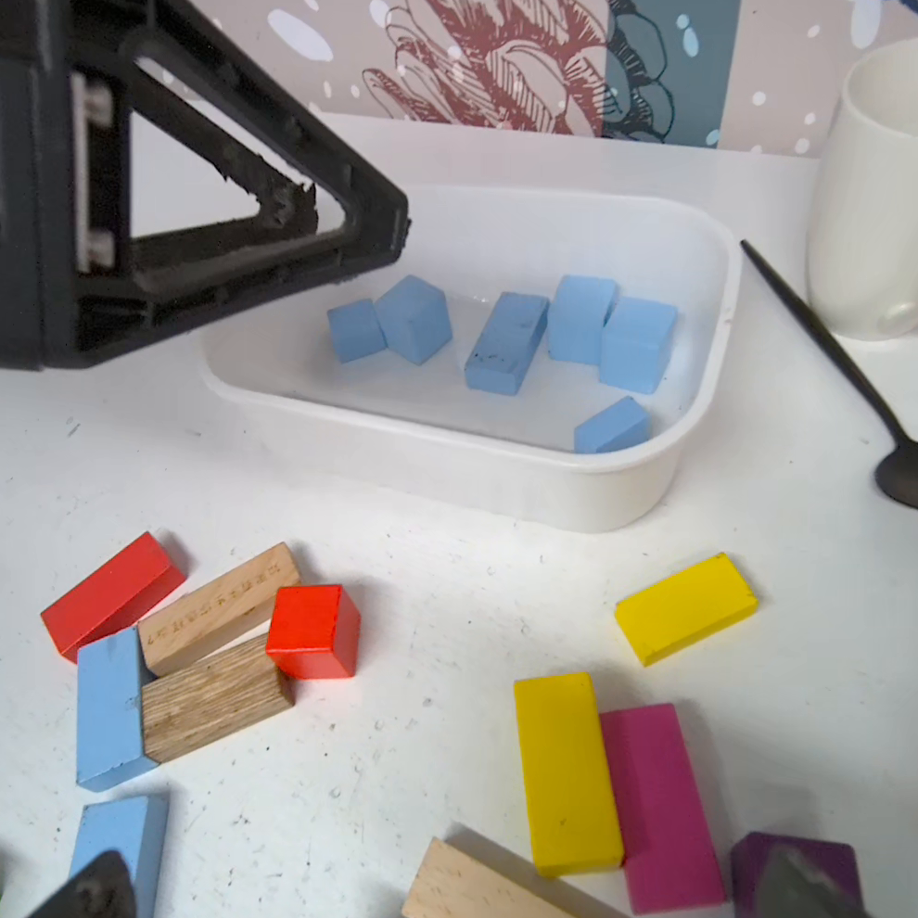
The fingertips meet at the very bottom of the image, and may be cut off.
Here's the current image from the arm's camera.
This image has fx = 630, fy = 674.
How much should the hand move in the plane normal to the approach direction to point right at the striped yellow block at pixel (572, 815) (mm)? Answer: Aligning the claw with the striped yellow block at pixel (572, 815) in the end effector's frame takes 40 millimeters to the right and 81 millimeters down.
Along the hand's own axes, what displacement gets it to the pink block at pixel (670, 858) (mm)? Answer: In the gripper frame, the offset from the fingertips to the pink block at pixel (670, 858) is 71 millimeters to the right, 93 millimeters down and 74 millimeters forward.
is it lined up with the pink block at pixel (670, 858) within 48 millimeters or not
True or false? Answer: False
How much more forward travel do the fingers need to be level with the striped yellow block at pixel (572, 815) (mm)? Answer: Along the tool axis, the striped yellow block at pixel (572, 815) sits beyond the tool tip by 80 millimeters.
